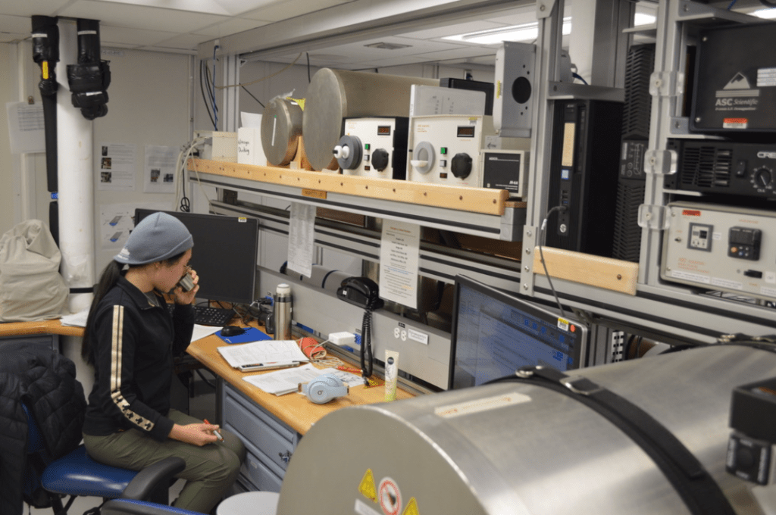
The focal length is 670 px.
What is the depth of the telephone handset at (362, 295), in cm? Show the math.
Edges: (338, 287), (383, 305)
True size ≈ 18.7 cm
Size in pixels = √((383 − 338)² + (305 − 287)²) = 48 px
Depth = focal length × true size / size in pixels = 670 × 18.7 / 48 = 261.0 cm
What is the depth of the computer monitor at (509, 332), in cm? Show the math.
Edges: (451, 332), (587, 332)
True size ≈ 35.6 cm
Size in pixels = 587 − 451 = 136 px
Depth = focal length × true size / size in pixels = 670 × 35.6 / 136 = 175.4 cm
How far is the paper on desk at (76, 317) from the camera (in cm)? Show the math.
Edges: (59, 320), (88, 312)
True size ≈ 14.5 cm
Size in pixels = √((88 − 59)² + (320 − 312)²) = 30 px
Depth = focal length × true size / size in pixels = 670 × 14.5 / 30 = 323.8 cm
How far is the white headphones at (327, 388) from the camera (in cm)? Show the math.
Edges: (305, 395), (343, 381)
True size ≈ 13.5 cm
Size in pixels = √((343 − 305)² + (395 − 381)²) = 40 px
Depth = focal length × true size / size in pixels = 670 × 13.5 / 40 = 226.1 cm
